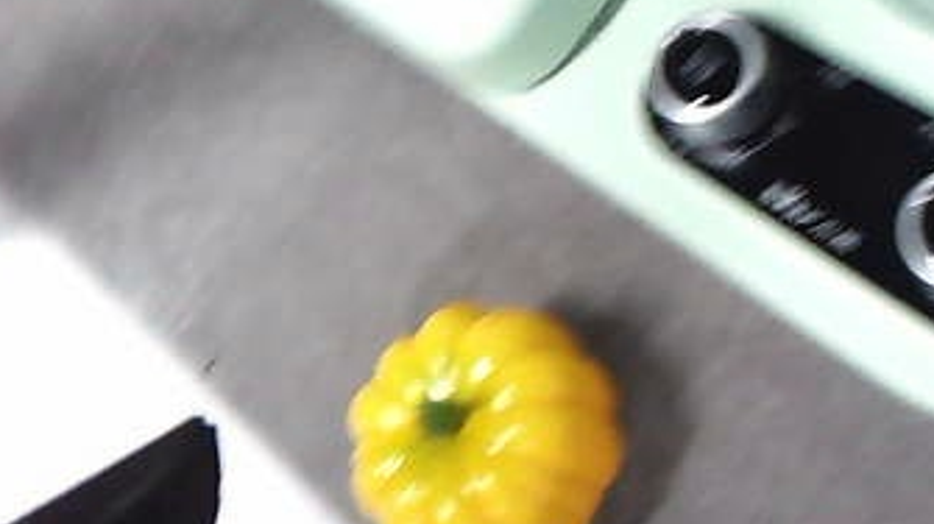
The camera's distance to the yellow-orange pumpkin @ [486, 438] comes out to 14 inches.
